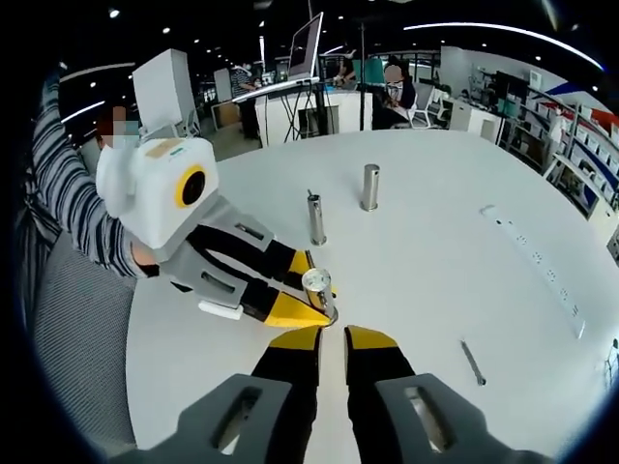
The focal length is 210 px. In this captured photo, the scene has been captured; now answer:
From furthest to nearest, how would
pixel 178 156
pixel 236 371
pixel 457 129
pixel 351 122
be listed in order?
1. pixel 457 129
2. pixel 351 122
3. pixel 236 371
4. pixel 178 156

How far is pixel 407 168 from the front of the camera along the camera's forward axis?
14.82 inches

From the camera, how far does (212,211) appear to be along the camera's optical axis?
0.148 meters

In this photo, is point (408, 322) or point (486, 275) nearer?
point (408, 322)

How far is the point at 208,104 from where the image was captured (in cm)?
351.7

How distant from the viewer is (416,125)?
1983 millimetres

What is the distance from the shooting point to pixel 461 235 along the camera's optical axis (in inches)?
9.27

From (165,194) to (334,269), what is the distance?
17.2 cm

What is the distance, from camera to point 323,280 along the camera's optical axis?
13.0 cm

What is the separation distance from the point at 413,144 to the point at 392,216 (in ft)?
1.143

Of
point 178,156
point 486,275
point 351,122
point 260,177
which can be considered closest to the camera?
point 178,156

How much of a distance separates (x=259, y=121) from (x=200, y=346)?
2.024 metres

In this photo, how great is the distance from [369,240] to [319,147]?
1.100 ft

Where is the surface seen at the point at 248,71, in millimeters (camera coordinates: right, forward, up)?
(-1560, 3018, 3484)

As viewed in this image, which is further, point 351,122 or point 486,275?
point 351,122

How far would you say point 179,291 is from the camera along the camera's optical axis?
201 mm

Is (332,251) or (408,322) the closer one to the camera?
(408,322)

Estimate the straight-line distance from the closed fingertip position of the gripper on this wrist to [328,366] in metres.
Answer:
0.048

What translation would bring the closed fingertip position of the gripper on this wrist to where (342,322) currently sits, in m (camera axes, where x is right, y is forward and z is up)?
(0.014, 0.047, -0.015)

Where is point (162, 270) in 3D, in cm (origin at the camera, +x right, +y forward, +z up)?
(-10.9, 10.6, -2.3)

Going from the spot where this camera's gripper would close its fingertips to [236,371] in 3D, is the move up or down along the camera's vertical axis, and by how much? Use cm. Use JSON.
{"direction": "down", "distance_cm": 5.6}

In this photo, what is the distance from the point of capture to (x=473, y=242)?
224mm

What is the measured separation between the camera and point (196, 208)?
0.396ft

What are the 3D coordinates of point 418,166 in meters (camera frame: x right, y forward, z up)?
(0.203, 0.383, 0.149)

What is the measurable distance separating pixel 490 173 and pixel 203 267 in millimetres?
605

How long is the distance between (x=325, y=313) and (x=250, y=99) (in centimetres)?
59.1

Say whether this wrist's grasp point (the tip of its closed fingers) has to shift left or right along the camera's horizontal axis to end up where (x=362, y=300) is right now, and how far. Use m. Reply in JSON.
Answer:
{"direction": "right", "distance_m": 0.034}
